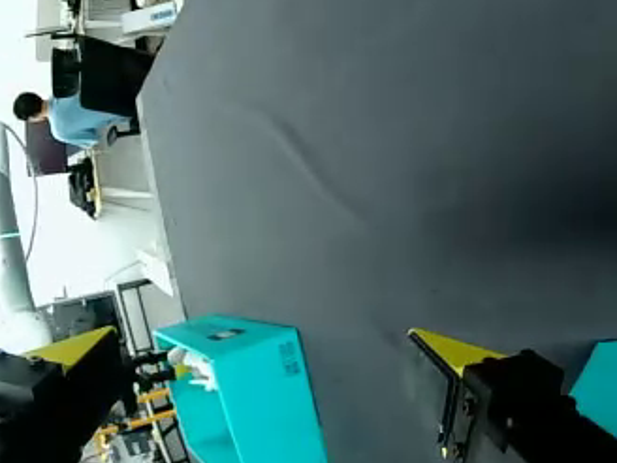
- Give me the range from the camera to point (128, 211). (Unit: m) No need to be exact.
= 3.03
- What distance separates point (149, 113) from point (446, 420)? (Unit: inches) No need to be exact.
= 43
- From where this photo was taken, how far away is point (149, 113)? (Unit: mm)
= 1008
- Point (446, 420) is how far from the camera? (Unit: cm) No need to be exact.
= 8
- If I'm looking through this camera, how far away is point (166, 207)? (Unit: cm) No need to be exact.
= 100
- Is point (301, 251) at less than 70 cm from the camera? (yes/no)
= Yes.
